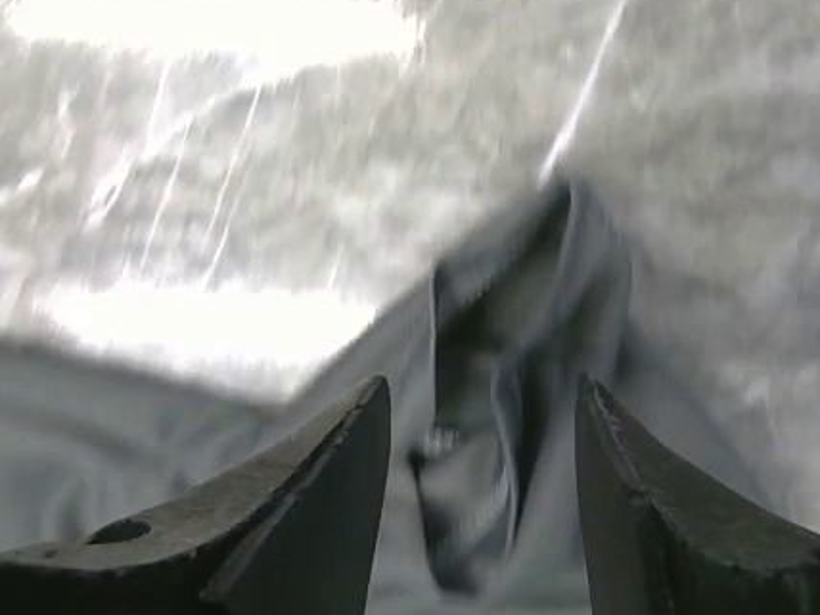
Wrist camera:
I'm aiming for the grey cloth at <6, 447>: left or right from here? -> left
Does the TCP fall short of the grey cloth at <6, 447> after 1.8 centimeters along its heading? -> yes
